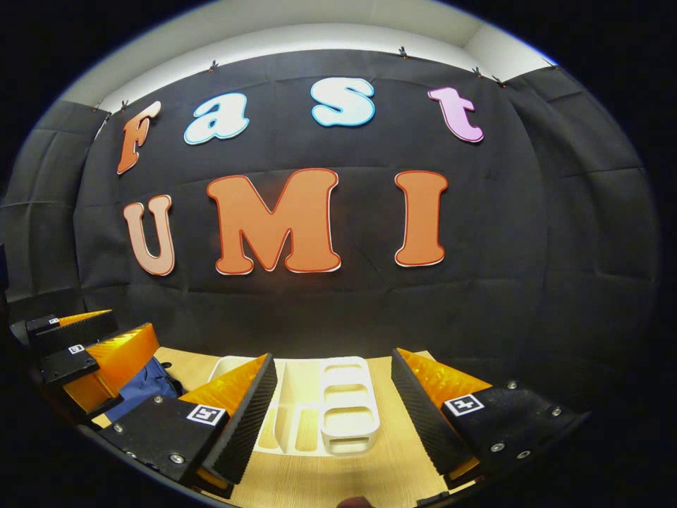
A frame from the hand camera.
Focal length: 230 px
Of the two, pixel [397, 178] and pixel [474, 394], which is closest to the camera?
Pixel [474, 394]
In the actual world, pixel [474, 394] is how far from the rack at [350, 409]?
About 39.1 centimeters
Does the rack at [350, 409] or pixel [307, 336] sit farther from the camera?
Pixel [307, 336]
